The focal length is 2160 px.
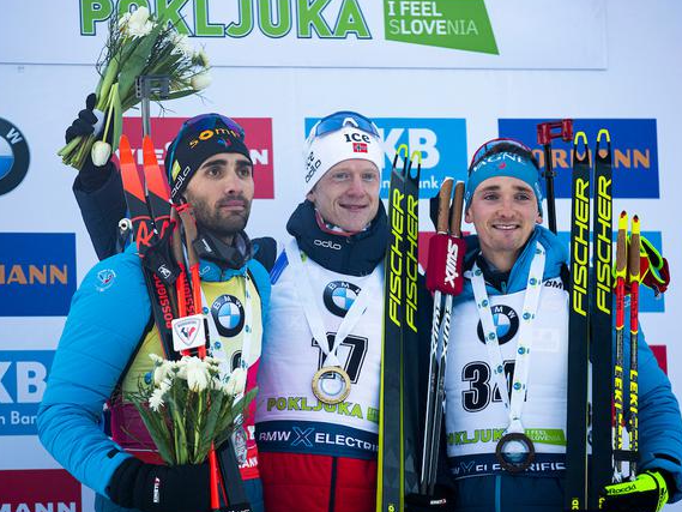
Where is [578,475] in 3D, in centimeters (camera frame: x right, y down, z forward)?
(74, 69, 676)

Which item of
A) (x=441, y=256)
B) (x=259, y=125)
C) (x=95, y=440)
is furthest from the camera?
(x=259, y=125)

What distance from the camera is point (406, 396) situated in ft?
23.6

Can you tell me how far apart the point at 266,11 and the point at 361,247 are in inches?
76.1

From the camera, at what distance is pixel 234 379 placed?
5.96 meters

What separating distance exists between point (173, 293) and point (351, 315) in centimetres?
93

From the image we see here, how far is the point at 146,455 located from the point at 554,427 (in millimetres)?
1383

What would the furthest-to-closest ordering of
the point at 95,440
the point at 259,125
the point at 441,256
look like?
the point at 259,125
the point at 441,256
the point at 95,440

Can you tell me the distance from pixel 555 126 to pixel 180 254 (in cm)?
188

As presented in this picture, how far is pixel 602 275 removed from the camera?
7123 millimetres

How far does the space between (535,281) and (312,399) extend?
846 mm

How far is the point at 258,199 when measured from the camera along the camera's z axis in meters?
9.13

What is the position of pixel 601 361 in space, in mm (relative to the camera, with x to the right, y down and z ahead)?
(838, 340, 6951)

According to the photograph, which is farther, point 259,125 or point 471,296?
point 259,125

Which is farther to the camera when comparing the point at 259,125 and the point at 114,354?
the point at 259,125

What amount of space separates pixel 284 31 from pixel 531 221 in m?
2.12

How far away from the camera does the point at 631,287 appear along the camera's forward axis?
23.3 feet

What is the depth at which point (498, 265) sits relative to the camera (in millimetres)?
7469

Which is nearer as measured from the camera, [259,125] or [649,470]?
[649,470]

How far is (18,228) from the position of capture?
28.7 feet

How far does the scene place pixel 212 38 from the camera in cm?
900

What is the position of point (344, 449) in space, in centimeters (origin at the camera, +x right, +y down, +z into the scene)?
(1, 63, 709)

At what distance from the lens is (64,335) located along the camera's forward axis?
21.2 ft
